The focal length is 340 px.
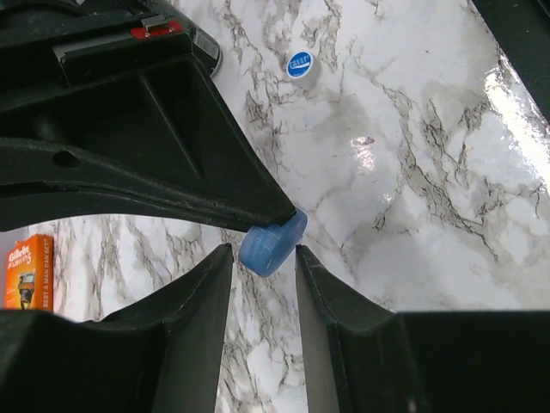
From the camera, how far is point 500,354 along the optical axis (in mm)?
33

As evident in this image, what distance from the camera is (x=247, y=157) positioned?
0.442ft

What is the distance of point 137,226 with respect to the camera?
41.9 centimetres

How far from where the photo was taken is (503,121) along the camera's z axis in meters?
0.229

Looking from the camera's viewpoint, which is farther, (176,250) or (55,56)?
(176,250)

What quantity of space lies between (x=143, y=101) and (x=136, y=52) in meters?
0.018

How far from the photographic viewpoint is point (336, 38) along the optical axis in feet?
1.031

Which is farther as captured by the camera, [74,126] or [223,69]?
[223,69]

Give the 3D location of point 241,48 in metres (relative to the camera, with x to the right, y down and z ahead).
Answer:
(-0.041, -0.184, 0.381)

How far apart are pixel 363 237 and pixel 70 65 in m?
0.217

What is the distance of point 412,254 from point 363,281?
0.138 feet

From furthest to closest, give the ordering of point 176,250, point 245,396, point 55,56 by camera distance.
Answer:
point 176,250
point 245,396
point 55,56

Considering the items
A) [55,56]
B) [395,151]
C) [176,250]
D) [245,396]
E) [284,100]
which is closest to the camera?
[55,56]

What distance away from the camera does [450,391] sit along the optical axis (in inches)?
1.29

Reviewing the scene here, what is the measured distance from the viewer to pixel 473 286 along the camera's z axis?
0.220 meters

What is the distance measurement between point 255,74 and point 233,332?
26.5 cm

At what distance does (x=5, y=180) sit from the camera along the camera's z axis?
0.386ft

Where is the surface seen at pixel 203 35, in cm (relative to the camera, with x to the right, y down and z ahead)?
(-8.1, -19.1, 36.5)

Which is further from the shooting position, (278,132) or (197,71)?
(278,132)

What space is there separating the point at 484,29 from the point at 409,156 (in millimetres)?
106

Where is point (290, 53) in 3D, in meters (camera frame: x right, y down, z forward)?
(0.014, -0.159, 0.340)

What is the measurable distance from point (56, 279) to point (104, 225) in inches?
5.28

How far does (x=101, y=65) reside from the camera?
0.123 meters
